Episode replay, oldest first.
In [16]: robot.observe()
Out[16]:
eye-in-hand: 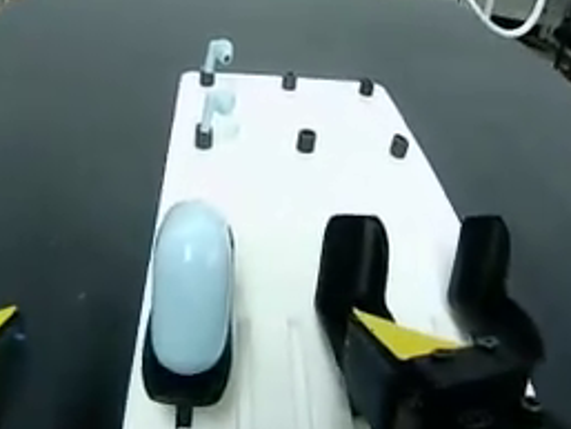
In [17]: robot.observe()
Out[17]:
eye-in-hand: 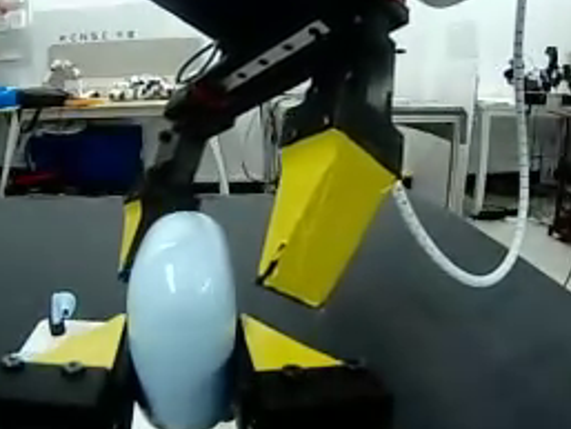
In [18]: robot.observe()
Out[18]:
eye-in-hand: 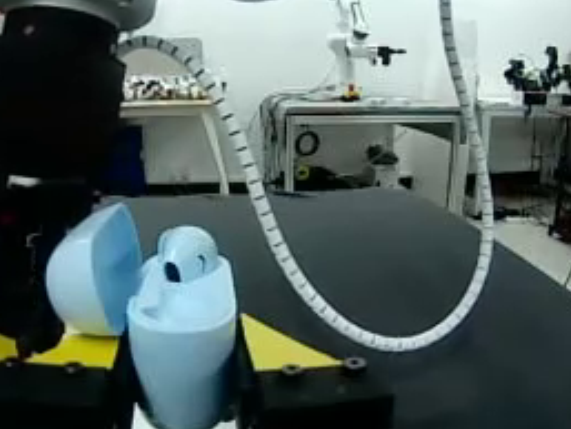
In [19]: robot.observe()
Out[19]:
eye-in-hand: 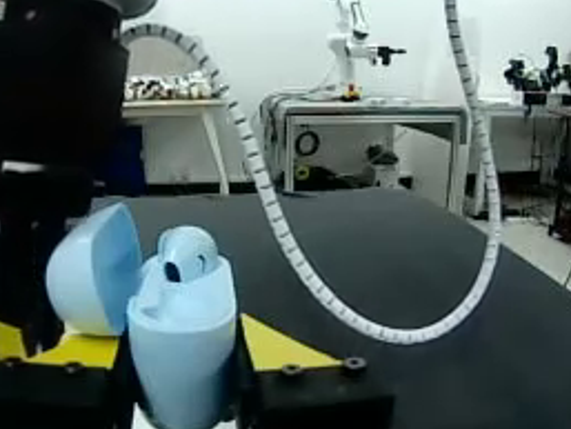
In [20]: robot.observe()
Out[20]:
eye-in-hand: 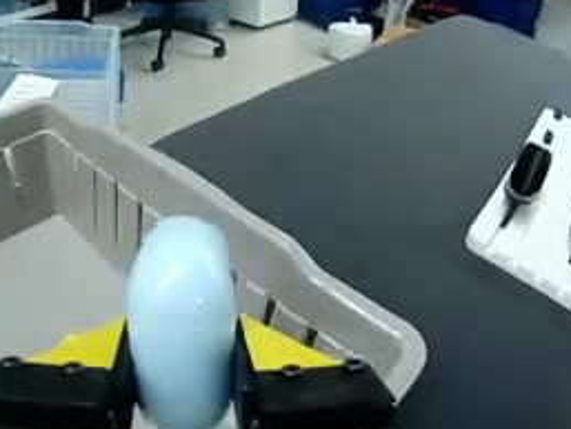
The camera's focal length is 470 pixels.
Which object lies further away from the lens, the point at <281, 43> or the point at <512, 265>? the point at <281, 43>
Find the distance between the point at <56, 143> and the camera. roughly 10 inches
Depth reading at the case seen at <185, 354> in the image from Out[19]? roughly 4 inches
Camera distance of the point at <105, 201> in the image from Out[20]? roughly 9 inches
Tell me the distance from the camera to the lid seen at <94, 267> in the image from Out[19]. roughly 4 inches
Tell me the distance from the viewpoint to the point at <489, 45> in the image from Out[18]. roughly 123 inches
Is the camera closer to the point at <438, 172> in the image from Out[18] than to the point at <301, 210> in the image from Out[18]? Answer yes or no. no
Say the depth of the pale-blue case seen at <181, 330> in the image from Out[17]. roughly 4 inches
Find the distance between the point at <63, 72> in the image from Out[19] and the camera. roughly 7 inches
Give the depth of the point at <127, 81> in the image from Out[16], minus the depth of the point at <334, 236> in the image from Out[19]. -8 inches
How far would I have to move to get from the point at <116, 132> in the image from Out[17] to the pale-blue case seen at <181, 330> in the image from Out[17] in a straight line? roughly 111 inches
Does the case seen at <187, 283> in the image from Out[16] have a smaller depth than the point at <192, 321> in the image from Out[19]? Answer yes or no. no
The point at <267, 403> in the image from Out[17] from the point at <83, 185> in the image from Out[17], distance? roughly 113 inches
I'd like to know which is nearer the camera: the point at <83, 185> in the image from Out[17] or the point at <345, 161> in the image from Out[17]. the point at <345, 161> in the image from Out[17]
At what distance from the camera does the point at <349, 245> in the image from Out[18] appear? roughly 20 inches
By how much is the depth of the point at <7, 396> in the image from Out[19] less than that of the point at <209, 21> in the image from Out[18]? 110 inches
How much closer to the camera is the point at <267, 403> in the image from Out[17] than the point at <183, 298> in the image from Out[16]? 2 inches
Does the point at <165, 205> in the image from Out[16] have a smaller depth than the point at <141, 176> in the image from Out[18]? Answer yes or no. yes
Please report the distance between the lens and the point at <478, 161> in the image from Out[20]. roughly 16 inches
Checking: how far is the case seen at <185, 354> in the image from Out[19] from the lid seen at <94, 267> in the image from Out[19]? roughly 1 inch
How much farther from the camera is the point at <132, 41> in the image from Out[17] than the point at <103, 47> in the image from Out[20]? 83 inches
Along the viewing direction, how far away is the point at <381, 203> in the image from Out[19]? roughly 27 inches
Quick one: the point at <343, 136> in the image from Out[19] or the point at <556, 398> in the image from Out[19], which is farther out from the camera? the point at <343, 136> in the image from Out[19]
